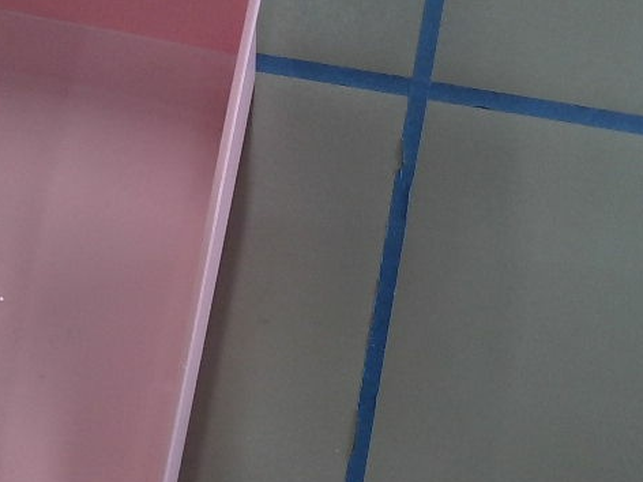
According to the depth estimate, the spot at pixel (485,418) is 0.347 m from the camera.
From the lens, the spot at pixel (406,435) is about 0.345 m away.
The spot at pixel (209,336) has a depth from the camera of 0.343 m.
